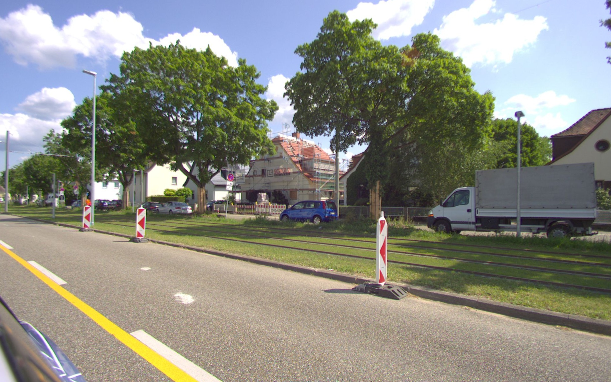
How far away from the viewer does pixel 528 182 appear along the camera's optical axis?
1214 cm

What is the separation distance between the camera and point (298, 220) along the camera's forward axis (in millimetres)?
19747

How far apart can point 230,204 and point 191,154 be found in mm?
12329

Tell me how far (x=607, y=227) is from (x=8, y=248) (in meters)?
25.5

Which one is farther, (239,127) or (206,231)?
(239,127)

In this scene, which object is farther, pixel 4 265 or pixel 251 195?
pixel 251 195

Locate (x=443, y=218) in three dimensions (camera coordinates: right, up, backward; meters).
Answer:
(6.43, -1.26, -14.34)

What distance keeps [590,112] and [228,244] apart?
2902 centimetres

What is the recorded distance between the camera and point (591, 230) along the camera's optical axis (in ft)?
36.2

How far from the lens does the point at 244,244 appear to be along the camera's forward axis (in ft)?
35.9

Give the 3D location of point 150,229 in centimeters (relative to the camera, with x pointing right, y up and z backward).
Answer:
(-812, -207, -1720)

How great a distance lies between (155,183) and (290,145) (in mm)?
33228

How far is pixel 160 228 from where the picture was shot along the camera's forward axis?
59.2ft

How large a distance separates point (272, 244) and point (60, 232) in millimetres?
11536

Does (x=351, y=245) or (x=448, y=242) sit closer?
(x=351, y=245)

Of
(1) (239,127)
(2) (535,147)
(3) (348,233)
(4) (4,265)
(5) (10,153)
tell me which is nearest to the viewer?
(4) (4,265)

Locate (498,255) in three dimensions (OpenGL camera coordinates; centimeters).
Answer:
(548, -176, -879)

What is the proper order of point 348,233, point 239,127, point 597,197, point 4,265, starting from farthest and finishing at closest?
point 239,127 > point 348,233 > point 597,197 > point 4,265

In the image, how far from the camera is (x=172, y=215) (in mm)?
26957

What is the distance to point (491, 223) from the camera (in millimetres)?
12838

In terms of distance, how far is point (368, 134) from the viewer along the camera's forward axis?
65.2 ft

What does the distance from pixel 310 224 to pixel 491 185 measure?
8.99 metres

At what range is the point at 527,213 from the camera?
1208cm
